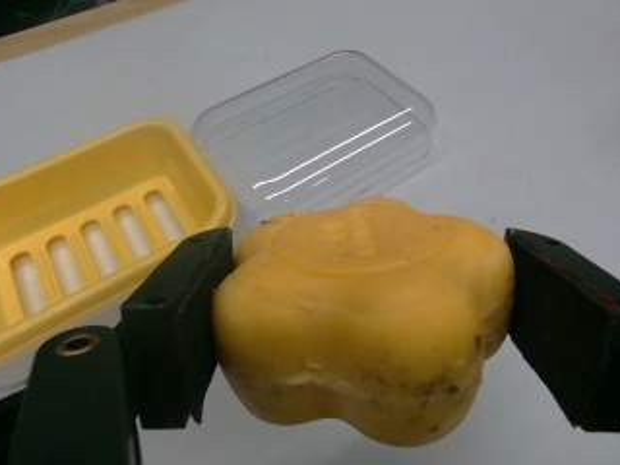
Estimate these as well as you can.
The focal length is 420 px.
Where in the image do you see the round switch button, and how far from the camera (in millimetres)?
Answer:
I don't see any round switch button in this image.
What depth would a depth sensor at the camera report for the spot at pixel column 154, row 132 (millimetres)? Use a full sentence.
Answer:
The image puts the spot at pixel column 154, row 132 at a depth of 291 millimetres.
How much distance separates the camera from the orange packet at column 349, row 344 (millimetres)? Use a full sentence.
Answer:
The camera can't see the orange packet from here.
